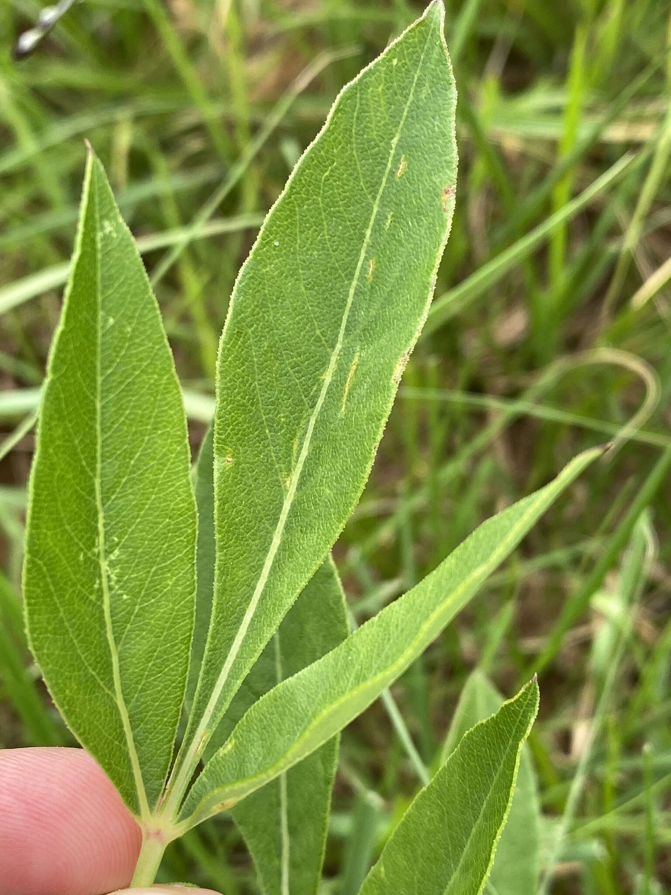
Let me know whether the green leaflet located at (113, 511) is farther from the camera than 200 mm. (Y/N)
N
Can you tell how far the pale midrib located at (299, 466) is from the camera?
Looks like 15.2 cm.
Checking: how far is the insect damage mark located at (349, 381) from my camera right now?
Estimated at 15.0 cm.
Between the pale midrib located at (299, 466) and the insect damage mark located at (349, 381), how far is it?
Around 1.1 cm, point to point.
